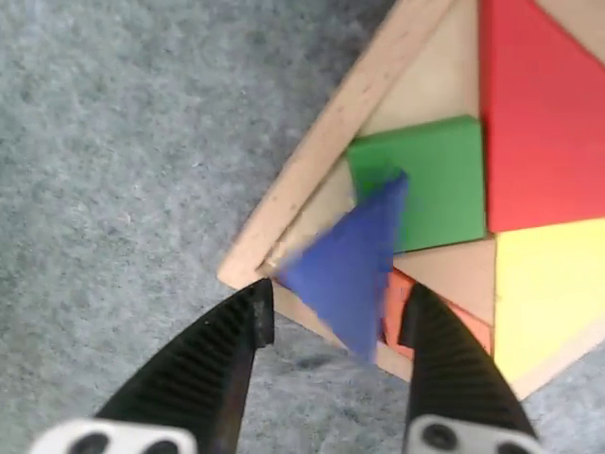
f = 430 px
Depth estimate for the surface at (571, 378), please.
174 mm
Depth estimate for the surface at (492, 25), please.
106 mm
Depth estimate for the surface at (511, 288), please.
143 mm
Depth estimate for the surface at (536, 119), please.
116 mm
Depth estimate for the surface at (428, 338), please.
104 mm
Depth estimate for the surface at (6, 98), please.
122 mm
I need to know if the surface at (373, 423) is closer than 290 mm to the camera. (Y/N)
Y
